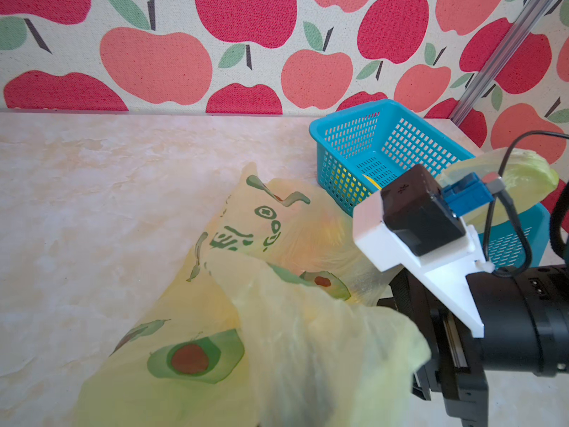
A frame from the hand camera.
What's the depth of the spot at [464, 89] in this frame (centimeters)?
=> approximately 71.1 centimeters
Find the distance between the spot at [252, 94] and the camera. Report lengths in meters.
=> approximately 0.561 meters
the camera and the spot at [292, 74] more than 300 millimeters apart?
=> yes
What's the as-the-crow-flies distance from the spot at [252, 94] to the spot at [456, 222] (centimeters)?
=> approximately 54.7 centimeters
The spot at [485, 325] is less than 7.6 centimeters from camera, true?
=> no
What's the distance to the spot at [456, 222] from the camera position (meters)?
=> approximately 0.109 meters
